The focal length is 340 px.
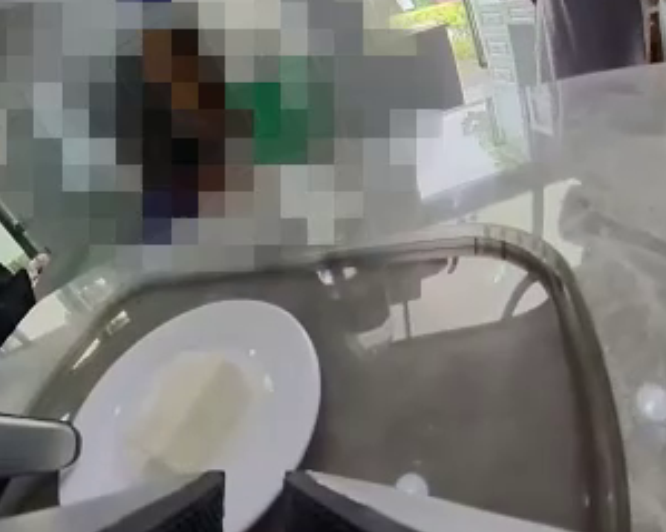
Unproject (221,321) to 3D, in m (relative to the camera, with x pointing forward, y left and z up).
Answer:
(0.194, 0.067, -0.033)

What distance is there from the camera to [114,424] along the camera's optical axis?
15.5 centimetres

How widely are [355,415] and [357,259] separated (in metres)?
0.11

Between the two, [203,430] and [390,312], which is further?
[390,312]

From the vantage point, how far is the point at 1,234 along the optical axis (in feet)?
9.40

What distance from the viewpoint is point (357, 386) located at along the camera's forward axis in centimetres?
14.9

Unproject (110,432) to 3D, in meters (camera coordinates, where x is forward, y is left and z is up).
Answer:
(0.150, 0.125, -0.096)

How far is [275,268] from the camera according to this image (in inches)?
9.83

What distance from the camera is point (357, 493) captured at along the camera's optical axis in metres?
0.08

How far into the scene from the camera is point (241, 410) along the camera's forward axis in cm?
14.9

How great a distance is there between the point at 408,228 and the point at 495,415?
140mm

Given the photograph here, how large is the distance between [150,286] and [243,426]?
0.713 ft

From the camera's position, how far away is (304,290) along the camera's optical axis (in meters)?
0.22

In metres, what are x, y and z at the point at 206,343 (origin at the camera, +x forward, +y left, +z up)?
(0.189, 0.076, -0.047)

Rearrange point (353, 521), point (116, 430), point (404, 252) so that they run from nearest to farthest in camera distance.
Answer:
point (353, 521), point (116, 430), point (404, 252)

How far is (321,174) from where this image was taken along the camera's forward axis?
26.5 centimetres

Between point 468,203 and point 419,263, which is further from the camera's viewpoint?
point 468,203

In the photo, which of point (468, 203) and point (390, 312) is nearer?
point (390, 312)

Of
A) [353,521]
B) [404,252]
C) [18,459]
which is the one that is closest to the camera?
[353,521]

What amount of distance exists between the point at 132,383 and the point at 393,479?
161mm

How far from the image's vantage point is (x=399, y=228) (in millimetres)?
238

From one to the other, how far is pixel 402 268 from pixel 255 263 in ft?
0.39

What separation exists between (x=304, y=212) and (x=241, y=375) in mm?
148
